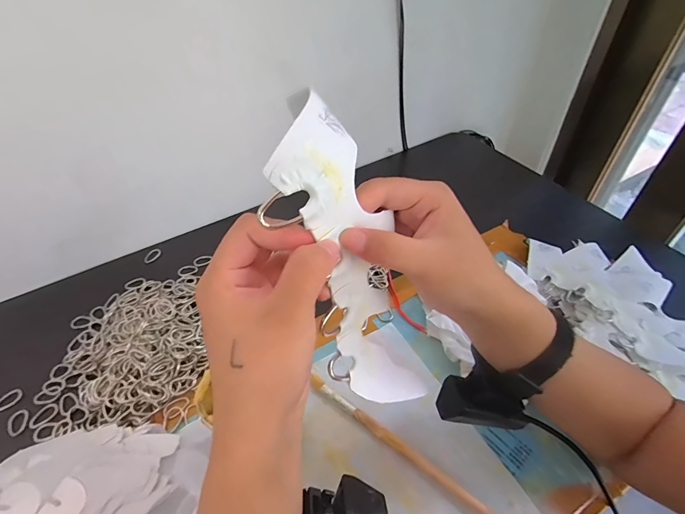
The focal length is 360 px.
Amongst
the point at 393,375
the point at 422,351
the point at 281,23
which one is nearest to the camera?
the point at 393,375

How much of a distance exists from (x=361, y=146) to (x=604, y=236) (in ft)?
1.467

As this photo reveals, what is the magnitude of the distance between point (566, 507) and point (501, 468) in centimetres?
5.6

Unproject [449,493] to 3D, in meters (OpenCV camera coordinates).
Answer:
(0.098, 0.215, 0.326)

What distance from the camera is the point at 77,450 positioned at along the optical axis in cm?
34.6

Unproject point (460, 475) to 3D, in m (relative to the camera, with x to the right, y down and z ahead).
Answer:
(0.112, 0.207, 0.341)

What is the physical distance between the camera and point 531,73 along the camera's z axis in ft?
2.640

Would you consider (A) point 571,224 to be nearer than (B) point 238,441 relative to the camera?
No

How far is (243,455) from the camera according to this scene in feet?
0.566

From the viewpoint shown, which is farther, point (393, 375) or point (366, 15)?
point (366, 15)

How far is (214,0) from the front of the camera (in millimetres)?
612

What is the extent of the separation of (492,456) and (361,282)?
0.253 meters

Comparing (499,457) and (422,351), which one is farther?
(422,351)

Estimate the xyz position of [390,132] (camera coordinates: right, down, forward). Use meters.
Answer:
(0.095, -0.245, 0.704)

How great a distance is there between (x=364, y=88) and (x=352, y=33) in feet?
0.293

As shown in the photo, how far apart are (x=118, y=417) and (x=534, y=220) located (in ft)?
2.154

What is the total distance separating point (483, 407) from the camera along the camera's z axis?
276 mm

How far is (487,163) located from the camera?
0.683 metres

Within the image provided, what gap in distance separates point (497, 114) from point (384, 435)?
826 millimetres

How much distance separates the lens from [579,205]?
0.577m

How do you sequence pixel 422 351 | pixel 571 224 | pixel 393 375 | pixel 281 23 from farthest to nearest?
pixel 281 23 > pixel 571 224 > pixel 422 351 > pixel 393 375

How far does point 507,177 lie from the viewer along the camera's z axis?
0.648m

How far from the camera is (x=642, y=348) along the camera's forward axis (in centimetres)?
37.5
